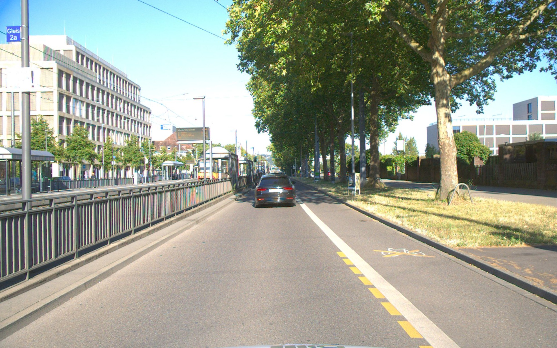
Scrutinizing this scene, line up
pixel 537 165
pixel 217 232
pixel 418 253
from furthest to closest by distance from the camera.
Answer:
pixel 537 165
pixel 217 232
pixel 418 253

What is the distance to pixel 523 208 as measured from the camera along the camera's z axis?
49.0 feet

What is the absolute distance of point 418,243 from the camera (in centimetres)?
1023

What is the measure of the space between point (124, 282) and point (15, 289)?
4.71ft

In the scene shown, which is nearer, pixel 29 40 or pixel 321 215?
pixel 29 40

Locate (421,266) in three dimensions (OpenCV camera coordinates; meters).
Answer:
(2.28, 1.50, 7.69)

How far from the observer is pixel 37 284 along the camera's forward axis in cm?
583

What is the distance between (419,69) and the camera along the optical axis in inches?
1098

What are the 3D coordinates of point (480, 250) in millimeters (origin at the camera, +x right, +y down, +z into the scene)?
(3619, 1390, 8598)

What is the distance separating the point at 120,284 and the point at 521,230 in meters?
8.55

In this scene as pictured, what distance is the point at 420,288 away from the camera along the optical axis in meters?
6.25

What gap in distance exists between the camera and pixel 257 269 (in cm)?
759

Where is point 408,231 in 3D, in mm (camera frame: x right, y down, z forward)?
(3098, 1426, 11589)

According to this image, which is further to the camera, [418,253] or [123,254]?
[418,253]

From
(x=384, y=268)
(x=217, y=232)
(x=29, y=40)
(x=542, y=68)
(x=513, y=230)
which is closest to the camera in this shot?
(x=29, y=40)

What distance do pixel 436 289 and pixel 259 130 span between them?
38963mm

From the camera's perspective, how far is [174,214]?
1411 cm

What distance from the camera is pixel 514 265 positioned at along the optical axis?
23.8ft

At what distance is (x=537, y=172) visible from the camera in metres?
27.0

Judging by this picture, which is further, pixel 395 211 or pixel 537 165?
pixel 537 165

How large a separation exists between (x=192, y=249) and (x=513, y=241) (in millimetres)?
6394

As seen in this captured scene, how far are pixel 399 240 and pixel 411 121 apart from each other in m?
40.9

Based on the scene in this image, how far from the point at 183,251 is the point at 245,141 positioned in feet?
140
